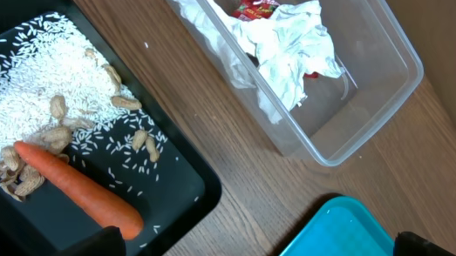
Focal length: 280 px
left/right distance from the fingertips to the black tray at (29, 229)
[millimetres] No need to be exact.
217mm to the left.
left or right of the gripper, the carrot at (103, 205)?
Left.
60mm forward along the gripper axis — would that still leave it short of the black tray?
Yes.
